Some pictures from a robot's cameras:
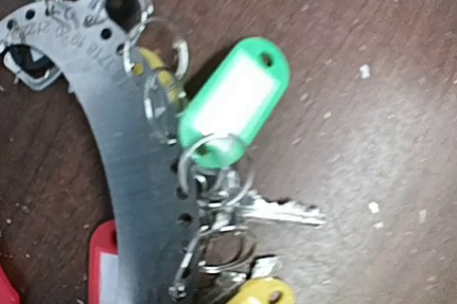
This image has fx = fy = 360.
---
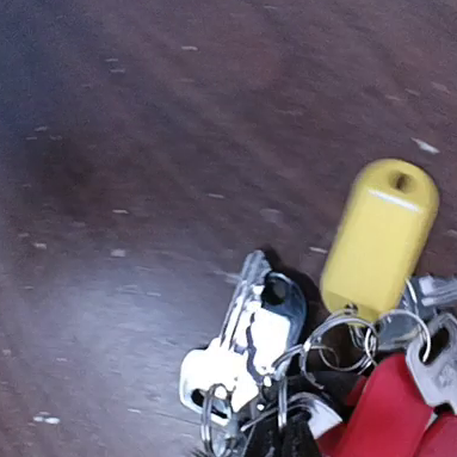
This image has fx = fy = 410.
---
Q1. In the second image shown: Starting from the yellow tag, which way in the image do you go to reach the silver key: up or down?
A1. down

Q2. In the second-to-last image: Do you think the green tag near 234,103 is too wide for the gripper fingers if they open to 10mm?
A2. yes

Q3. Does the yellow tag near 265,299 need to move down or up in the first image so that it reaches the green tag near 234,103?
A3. up

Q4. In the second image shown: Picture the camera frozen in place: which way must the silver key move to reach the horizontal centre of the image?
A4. left

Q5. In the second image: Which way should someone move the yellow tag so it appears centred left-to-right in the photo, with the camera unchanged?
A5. left

